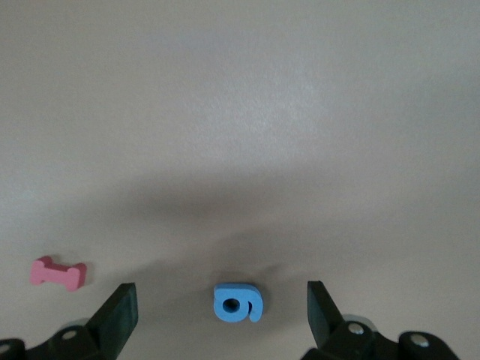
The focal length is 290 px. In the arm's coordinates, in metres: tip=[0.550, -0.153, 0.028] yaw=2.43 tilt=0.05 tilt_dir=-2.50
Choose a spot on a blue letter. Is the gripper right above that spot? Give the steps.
Blue letter: at (238, 302)
Where the gripper would land: (224, 264)
Gap right in the image ≈ 0.008 m
Gap up in the image ≈ -0.026 m
Image right, in the arm's axes = (cos(yaw), sin(yaw)) = (cos(2.43), sin(2.43)) = (-0.757, 0.653)
Image up, in the arm's axes = (-sin(yaw), cos(yaw)) = (-0.653, -0.757)
Move = gap right × image right + gap up × image up = 0.008 × (-0.757, 0.653) + (-0.026) × (-0.653, -0.757) = (0.011, 0.025) m
New position = tip + move = (0.550, -0.153) + (0.011, 0.025) = (0.561, -0.128) m
Distance to move = √(0.011² + 0.025²) = 0.027 m
Lined up (within 0.02 m)? 0.027 ≥ 0.02, so no
